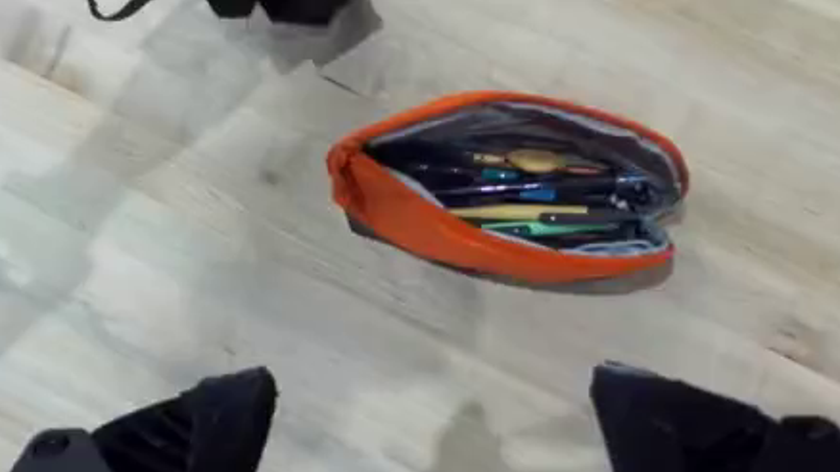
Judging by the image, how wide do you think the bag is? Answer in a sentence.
My estimate is 115 millimeters.
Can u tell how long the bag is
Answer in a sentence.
It measures roughly 237 millimeters.
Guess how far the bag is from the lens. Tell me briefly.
Approximately 454 millimeters.
